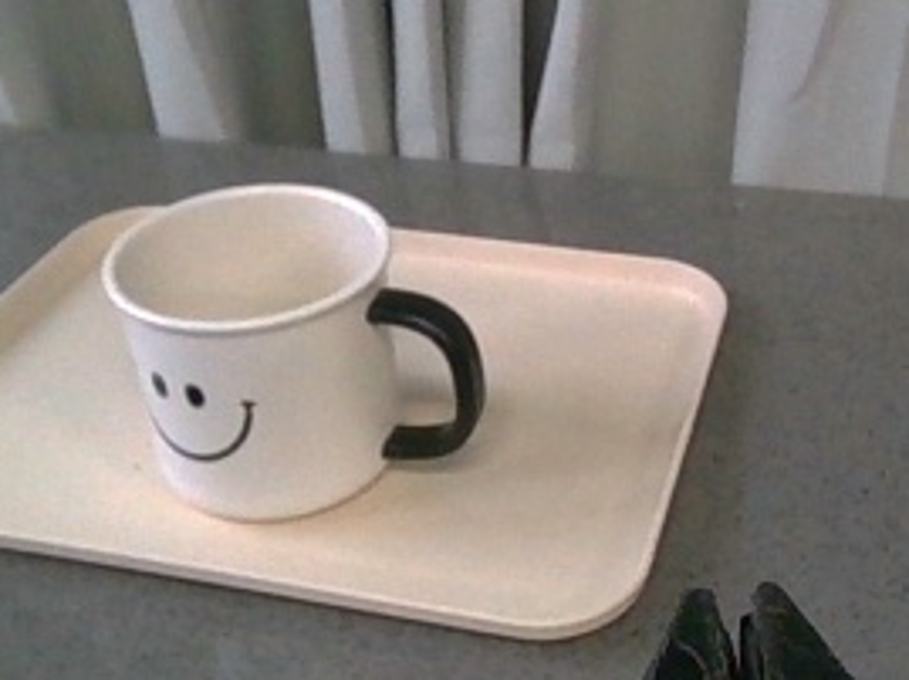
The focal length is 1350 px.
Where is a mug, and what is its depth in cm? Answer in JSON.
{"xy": [238, 427], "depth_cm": 43.6}
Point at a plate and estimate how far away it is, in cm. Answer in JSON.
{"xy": [11, 444], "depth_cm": 51.2}
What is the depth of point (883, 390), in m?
0.541
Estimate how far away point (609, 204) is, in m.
0.686
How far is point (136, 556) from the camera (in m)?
0.443
